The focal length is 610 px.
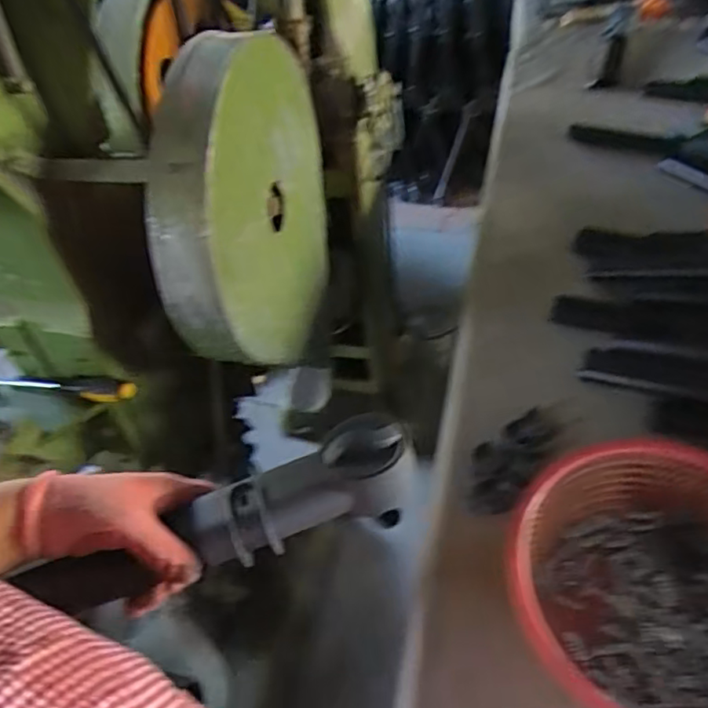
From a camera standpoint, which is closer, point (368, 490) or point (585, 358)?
point (368, 490)

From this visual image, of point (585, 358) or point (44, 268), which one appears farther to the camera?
point (585, 358)

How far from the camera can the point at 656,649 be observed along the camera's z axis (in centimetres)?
60.5

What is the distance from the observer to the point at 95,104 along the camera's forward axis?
2.322 ft

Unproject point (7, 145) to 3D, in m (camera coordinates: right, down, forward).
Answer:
(-0.359, -0.216, 0.636)

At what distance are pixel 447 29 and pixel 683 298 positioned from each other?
1.614 m

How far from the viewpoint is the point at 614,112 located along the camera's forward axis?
132.2cm

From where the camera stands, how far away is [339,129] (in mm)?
1041

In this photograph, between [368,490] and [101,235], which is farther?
[101,235]

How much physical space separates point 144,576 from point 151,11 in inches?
33.36

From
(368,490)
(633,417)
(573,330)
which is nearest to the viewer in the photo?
(368,490)

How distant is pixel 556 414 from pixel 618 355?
12.0 centimetres

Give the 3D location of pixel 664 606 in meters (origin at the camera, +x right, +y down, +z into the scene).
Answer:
(0.316, 0.257, 0.626)

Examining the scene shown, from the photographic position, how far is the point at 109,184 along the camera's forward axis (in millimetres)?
666

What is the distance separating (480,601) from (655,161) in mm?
975

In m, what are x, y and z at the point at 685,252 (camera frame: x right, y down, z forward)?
(0.531, -0.163, 0.983)

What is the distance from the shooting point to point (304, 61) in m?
1.036

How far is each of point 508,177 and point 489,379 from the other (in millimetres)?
507

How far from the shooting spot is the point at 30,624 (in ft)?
1.067

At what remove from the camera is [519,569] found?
606 mm

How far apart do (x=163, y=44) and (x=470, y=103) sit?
5.001ft

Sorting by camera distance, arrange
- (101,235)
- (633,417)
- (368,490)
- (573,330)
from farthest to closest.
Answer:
(573,330)
(633,417)
(101,235)
(368,490)

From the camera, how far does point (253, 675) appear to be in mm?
1263
